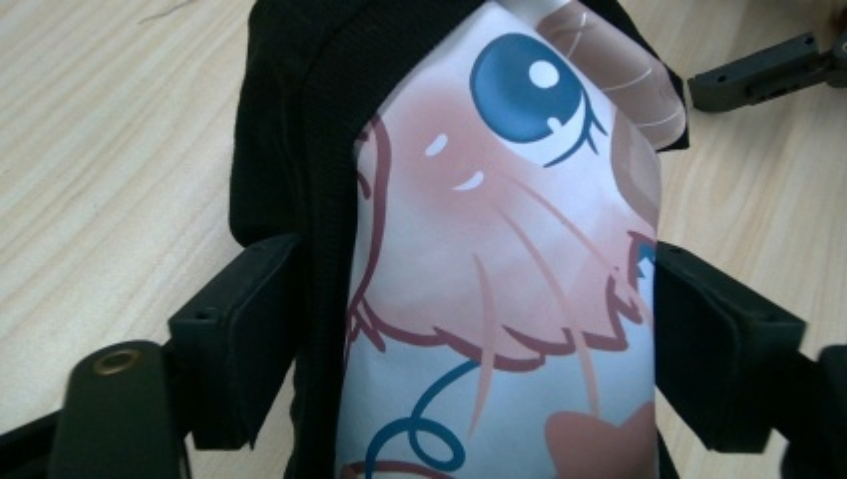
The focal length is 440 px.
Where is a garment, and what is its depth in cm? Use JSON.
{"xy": [336, 50], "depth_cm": 7.5}
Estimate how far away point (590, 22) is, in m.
0.088
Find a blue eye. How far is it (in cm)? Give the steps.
Pixel: (530, 96)
Opposite edges: (483, 52), (578, 146)
Size in the image = √((578 − 483)² + (146 − 52)²) = 134 px
Real size ≈ 2.3 cm
Distance = focal length × real size ÷ size in the image = 440 × 2.3 ÷ 134 = 7.6 cm
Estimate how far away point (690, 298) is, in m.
0.074
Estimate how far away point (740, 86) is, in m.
0.171
